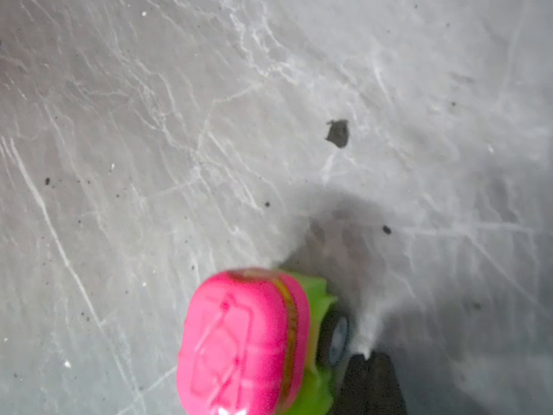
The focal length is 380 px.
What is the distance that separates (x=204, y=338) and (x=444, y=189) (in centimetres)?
6.4

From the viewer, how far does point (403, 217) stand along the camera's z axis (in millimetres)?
97

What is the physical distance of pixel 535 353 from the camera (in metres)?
0.082

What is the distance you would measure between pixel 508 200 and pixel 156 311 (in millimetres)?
117

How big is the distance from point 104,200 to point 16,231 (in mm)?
50

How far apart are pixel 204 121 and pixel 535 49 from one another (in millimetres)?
100

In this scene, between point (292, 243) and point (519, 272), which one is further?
point (292, 243)

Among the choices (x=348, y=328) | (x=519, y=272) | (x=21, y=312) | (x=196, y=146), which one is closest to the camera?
(x=519, y=272)

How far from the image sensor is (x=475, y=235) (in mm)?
87

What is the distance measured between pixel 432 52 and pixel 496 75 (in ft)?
0.057

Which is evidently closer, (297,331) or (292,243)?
(297,331)

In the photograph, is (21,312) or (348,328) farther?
(21,312)

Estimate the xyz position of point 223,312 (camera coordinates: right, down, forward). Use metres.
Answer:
(-0.010, 0.020, 0.088)

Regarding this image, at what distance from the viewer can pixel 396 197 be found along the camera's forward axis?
98 millimetres

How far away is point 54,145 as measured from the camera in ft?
0.559

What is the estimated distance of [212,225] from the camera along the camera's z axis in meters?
0.131

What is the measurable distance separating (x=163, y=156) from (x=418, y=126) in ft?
0.287

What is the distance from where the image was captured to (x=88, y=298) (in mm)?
162

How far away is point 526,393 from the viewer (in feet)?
0.274

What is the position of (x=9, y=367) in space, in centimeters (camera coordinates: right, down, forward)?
(-10.0, 5.6, 18.8)

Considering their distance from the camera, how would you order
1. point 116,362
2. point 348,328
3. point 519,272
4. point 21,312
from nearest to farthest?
point 519,272 < point 348,328 < point 116,362 < point 21,312

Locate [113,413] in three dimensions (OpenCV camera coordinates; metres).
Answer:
(-0.052, 0.064, 0.157)

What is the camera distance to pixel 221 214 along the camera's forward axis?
12.9 centimetres
